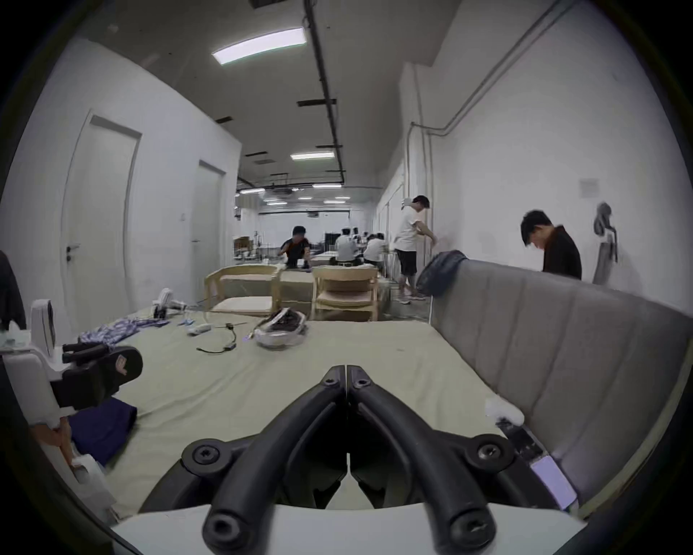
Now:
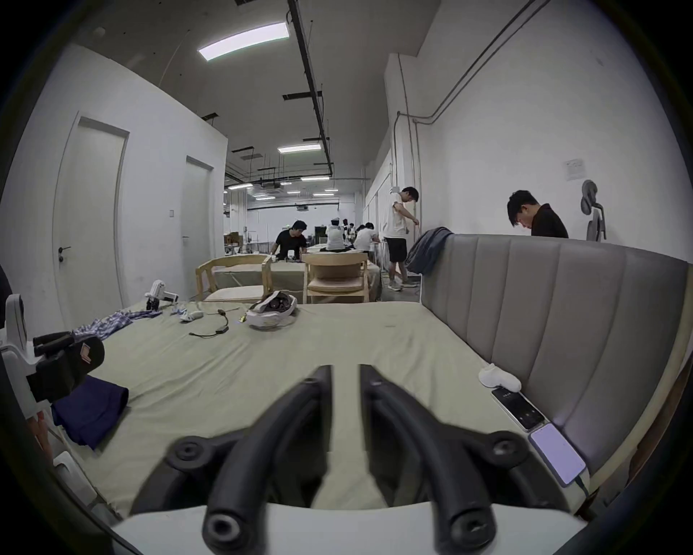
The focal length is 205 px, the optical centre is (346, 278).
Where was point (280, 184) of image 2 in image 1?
[292, 190]
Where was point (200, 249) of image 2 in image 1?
[210, 254]
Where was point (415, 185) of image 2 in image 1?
[426, 195]
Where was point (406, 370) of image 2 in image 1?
[414, 400]
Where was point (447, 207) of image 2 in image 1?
[459, 221]
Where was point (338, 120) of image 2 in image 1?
[351, 128]
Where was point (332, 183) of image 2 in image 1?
[343, 191]
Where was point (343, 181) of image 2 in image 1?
[354, 189]
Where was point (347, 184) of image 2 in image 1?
[359, 192]
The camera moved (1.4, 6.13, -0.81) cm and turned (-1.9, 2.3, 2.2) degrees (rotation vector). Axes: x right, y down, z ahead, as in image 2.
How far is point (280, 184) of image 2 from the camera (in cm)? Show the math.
Same point in image 1: (292, 190)
Lens distortion: too large to triangulate
Depth ≈ 690.0 cm
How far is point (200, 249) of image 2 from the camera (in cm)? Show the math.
Same point in image 1: (210, 254)
Lens distortion: too large to triangulate
Depth ≈ 298.4 cm
